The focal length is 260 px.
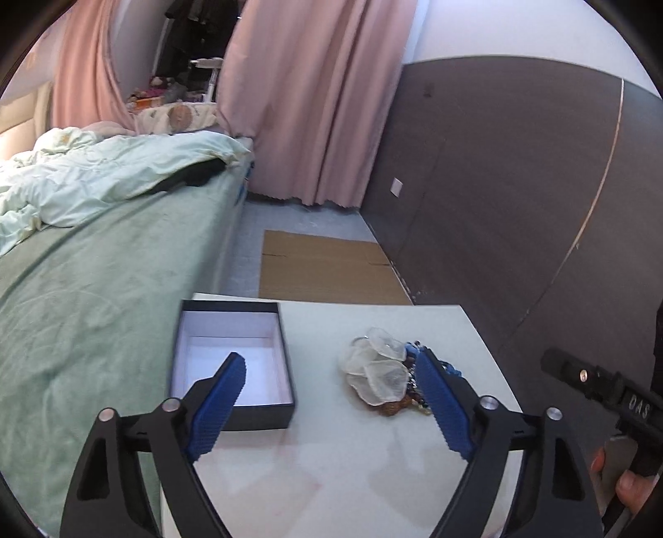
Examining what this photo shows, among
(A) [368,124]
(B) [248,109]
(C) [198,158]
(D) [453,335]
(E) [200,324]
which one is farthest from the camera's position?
(A) [368,124]

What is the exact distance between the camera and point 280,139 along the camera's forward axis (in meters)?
1.37

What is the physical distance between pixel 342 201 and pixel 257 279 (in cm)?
96.0

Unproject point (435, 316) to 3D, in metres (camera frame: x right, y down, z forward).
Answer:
(0.175, 0.056, 0.403)

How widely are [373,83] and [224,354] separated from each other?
1670 millimetres

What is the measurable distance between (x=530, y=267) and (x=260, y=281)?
1.00 meters

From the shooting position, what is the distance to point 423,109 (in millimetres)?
1071

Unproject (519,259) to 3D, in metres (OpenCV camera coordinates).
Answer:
(0.574, -0.073, 0.620)

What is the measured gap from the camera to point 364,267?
4.351ft

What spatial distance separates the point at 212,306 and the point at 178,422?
20.0cm

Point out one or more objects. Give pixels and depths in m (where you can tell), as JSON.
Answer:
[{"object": "black box", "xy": [262, 418], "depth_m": 0.188}, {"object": "bed", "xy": [91, 298]}]

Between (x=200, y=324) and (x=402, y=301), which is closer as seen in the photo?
(x=200, y=324)

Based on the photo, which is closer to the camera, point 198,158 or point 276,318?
point 276,318

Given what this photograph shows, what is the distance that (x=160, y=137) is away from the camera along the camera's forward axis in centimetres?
79.9

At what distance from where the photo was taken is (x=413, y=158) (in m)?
1.19

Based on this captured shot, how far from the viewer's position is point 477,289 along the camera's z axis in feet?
2.60

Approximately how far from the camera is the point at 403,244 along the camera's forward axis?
1290 millimetres

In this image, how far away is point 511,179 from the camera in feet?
2.08
